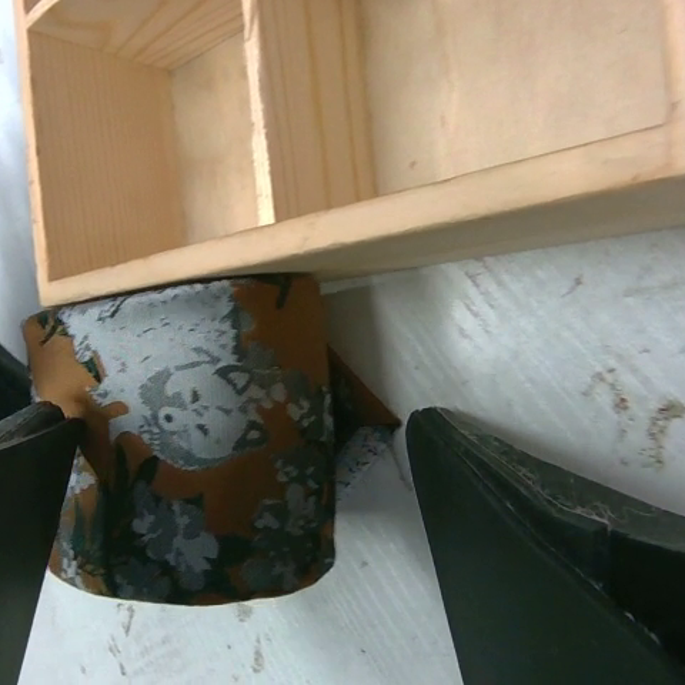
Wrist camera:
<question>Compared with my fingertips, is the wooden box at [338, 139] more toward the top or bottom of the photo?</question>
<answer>top</answer>
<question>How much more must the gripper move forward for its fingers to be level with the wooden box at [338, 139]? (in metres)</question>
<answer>0.047</answer>
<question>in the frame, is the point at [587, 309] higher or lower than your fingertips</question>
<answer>higher</answer>
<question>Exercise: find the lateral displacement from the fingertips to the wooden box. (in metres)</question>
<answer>0.023 right</answer>
